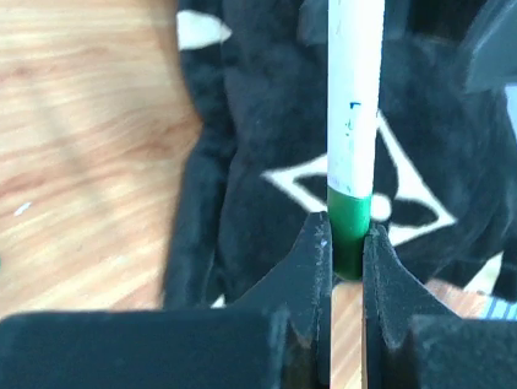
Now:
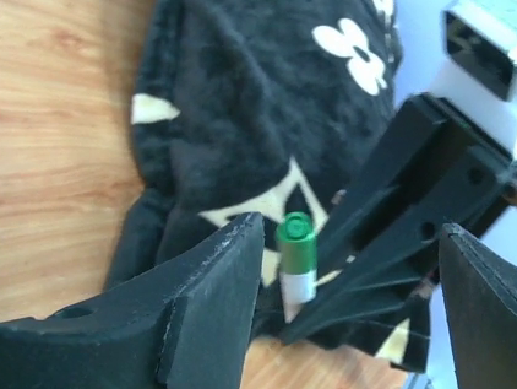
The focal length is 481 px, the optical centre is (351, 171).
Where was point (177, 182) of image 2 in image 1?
[236, 124]
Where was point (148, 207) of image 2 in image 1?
[208, 155]
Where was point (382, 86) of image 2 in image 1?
out of view
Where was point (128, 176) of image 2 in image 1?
[182, 115]
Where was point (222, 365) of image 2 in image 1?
on the gripper
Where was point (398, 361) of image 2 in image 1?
[488, 291]
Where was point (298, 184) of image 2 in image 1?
[378, 132]
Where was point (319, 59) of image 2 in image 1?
out of view
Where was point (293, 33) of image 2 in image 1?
out of view
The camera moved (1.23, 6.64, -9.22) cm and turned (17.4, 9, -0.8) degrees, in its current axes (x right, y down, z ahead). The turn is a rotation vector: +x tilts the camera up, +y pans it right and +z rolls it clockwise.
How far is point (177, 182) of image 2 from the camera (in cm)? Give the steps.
Same point in image 1: (236, 124)
Lens distortion: small
Without the rotation = (236, 124) rotated by (-17.4, -9, 0.8) degrees = (149, 271)
Disparity in y = 271 - 182 = 89 px
Pixels from centre = 271 - 171 = 100 px
Depth = (focal length * move down - pixels from centre * move ahead) / disparity = (481 * 6.64 - 100 * (-9.22)) / 89 = (3193.84 - (-922)) / 89 = 4115.84 / 89 = 46.2 cm
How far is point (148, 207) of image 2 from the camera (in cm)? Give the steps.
Same point in image 1: (208, 155)
Lens distortion: small
Without the rotation = (208, 155) rotated by (-17.4, -9, 0.8) degrees = (112, 306)
Disparity in y = 306 - 207 = 99 px
Pixels from centre = 306 - 171 = 135 px
Depth = (focal length * move down - pixels from centre * move ahead) / disparity = (481 * 6.64 - 135 * (-9.22)) / 99 = (3193.84 - (-1244.7)) / 99 = 4438.54 / 99 = 44.8 cm
